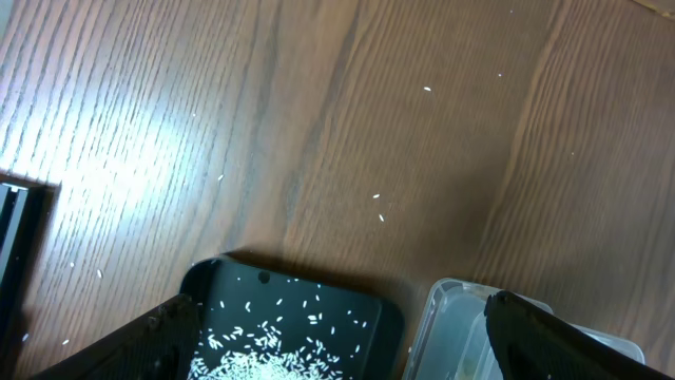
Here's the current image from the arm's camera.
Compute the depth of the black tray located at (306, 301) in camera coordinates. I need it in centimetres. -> Looks like 31.8 cm.
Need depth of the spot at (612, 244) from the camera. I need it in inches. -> Looks like 14.8 in.
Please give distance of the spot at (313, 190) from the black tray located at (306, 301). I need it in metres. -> Just about 0.103 m.
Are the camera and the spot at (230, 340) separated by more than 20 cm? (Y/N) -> Y
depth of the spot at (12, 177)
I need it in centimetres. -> Looks like 27.5 cm.
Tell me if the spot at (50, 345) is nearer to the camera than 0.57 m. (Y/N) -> Y
